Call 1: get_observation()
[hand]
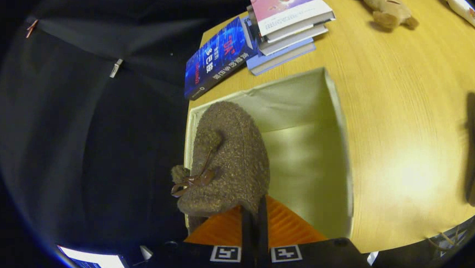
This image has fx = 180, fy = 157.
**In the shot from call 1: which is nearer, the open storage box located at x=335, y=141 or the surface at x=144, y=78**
open storage box located at x=335, y=141

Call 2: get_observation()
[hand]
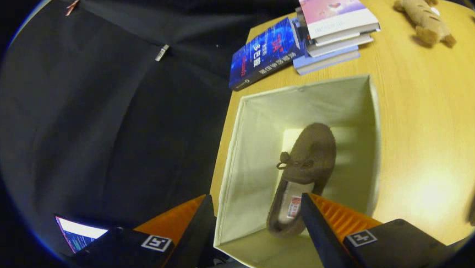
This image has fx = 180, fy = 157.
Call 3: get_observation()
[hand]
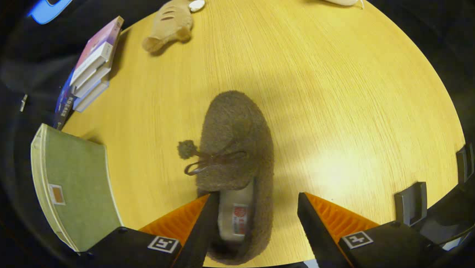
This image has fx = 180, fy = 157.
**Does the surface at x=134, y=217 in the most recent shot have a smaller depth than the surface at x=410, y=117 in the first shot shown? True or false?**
false

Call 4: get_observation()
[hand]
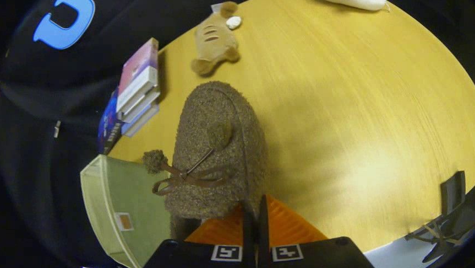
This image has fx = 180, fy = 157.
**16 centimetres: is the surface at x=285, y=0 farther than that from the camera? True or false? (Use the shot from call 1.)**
true

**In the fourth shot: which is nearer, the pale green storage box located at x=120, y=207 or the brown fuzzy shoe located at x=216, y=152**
brown fuzzy shoe

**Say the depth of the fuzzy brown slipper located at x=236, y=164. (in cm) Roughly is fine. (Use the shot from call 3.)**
17

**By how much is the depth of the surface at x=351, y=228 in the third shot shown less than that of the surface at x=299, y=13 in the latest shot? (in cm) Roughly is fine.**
26

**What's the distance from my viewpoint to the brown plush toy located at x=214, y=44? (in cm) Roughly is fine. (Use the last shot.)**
37

